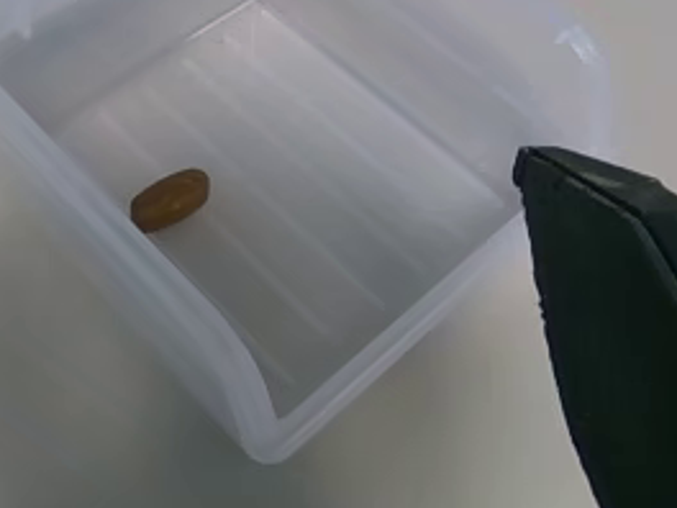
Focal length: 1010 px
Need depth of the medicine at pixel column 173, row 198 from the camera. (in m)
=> 0.219m
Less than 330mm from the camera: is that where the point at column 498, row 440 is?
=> yes
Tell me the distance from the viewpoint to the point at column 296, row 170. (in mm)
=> 237mm
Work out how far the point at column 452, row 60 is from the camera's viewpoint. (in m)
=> 0.254m
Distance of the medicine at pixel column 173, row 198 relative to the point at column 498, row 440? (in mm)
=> 81mm
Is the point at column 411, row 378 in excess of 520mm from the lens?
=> no
